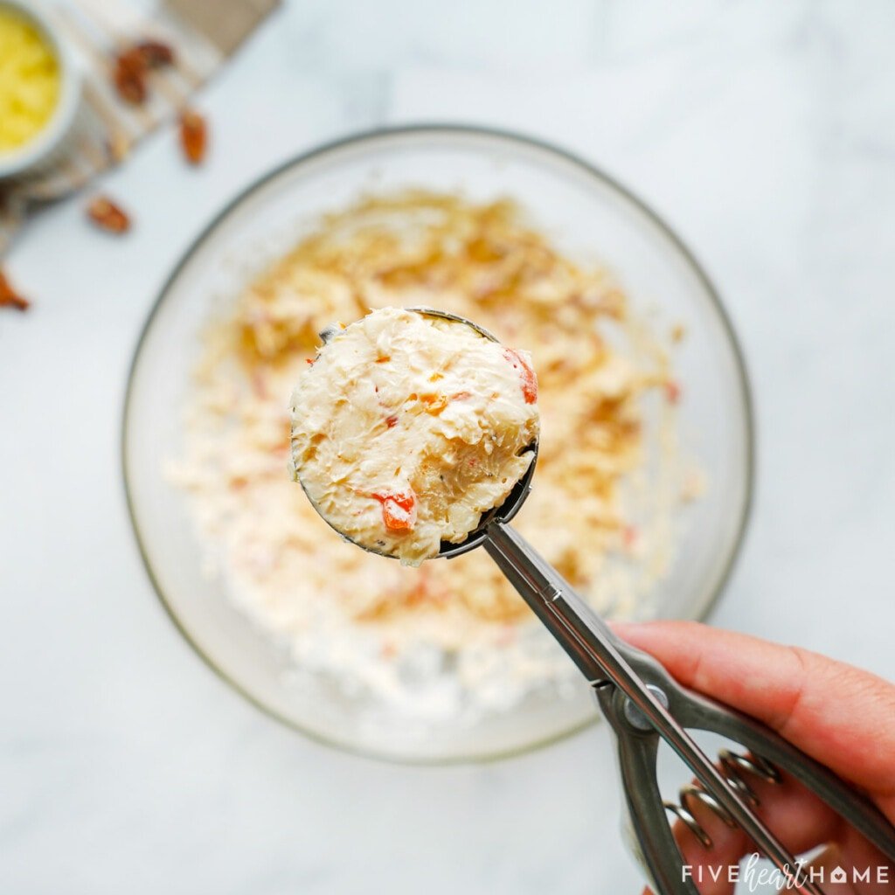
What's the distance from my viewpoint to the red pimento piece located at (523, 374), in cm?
32.3
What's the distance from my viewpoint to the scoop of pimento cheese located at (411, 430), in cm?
31.8
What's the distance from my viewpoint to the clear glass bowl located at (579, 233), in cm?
43.9
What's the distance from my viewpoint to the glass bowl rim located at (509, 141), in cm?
41.9
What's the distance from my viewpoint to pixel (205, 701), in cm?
43.4
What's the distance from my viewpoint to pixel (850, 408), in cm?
44.0
